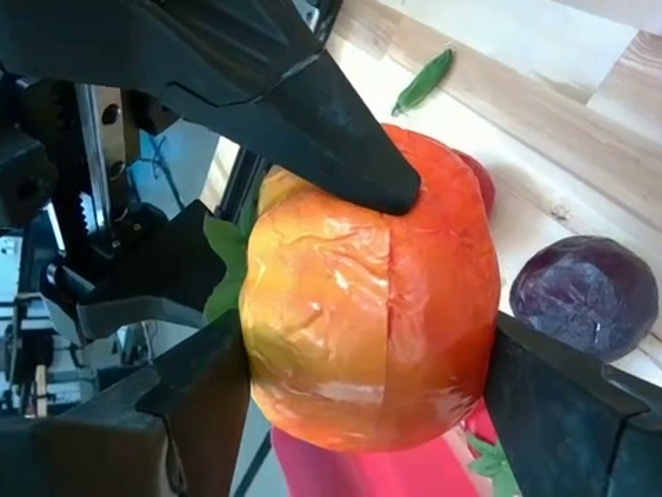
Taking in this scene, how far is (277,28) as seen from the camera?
0.088 m

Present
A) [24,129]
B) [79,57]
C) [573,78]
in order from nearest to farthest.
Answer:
[79,57] < [24,129] < [573,78]

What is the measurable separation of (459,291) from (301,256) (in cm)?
3.2

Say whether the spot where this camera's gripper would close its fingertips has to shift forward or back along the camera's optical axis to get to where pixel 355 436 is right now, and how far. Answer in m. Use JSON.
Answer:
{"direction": "back", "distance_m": 0.018}

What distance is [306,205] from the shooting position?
91 millimetres

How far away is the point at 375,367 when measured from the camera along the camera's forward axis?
8.4cm

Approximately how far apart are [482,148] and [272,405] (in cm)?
27.1

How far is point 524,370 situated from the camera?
8.3cm

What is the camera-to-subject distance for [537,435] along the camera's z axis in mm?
79

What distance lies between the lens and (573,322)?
210 mm

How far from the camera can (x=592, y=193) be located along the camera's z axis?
254mm

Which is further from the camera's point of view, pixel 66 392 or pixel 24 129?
pixel 66 392

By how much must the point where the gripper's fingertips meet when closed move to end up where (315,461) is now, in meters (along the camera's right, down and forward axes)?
(-0.022, 0.167, 0.279)

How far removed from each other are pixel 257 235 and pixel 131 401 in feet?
0.139

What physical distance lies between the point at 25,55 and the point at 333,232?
0.064m

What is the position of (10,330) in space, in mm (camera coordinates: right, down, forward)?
(-2461, 630, 3345)

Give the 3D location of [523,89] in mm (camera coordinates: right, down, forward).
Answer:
(125, -104, 292)

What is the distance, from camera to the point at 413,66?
37.3 cm

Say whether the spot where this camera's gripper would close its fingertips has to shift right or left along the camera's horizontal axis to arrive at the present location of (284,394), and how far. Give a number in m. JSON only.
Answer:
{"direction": "left", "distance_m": 0.018}

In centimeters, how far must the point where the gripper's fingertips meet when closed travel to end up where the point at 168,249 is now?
8.7

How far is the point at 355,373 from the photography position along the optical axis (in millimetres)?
84

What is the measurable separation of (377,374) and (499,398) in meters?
0.029

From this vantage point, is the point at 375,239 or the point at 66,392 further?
the point at 66,392

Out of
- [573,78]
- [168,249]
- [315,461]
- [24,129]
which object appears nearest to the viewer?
[24,129]

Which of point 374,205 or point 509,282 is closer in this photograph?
point 374,205

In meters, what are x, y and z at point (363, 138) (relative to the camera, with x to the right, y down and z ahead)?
(0.006, -0.022, 0.090)

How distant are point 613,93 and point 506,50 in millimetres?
82
